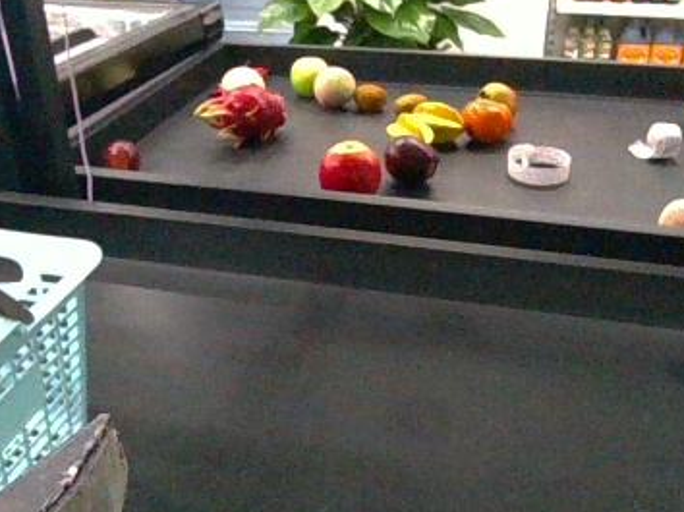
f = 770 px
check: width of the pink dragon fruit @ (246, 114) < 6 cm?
no
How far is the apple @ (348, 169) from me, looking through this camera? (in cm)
115
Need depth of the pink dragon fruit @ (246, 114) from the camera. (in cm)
132
